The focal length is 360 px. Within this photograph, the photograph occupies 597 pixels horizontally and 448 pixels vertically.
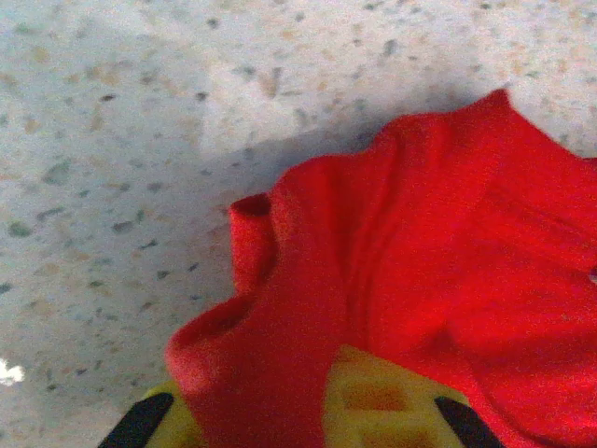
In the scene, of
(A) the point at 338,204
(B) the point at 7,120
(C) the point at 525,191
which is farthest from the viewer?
(C) the point at 525,191

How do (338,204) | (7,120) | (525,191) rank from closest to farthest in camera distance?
(7,120), (338,204), (525,191)

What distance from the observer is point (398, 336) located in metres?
0.094

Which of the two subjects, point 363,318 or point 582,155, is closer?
point 363,318

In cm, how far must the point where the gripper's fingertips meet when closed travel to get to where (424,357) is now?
3.4

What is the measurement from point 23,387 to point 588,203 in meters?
0.149

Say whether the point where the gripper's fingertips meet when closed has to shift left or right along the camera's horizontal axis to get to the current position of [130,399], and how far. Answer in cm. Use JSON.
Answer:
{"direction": "left", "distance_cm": 3.8}

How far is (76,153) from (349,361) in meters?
0.064

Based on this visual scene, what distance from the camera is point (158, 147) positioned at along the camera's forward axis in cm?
6.6

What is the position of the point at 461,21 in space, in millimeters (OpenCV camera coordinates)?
(38, -48, 85)

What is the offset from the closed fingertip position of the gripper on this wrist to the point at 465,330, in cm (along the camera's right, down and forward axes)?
(4.7, -0.3, 1.1)

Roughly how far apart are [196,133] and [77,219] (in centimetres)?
2.6

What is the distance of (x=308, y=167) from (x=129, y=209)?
3.6 centimetres

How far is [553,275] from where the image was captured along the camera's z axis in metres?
0.111

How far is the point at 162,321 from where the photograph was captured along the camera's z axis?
3.01 inches

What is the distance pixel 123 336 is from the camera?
7.4cm

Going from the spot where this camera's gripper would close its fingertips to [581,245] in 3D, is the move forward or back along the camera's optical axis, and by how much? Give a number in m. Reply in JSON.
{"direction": "forward", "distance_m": 0.018}

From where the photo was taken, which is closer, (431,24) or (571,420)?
(431,24)

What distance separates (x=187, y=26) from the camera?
0.204 ft

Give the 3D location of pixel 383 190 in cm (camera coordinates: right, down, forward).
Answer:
(1.9, -0.7, 8.2)

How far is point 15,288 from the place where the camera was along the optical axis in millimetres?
63

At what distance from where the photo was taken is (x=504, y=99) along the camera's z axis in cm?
8.8

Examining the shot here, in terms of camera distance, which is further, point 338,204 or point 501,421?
point 501,421

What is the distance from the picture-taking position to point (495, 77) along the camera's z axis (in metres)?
0.094

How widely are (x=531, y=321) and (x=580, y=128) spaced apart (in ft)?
0.209

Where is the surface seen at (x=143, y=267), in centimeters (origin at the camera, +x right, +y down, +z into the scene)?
(-3.1, 0.9, 7.1)

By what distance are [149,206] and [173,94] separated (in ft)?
0.069
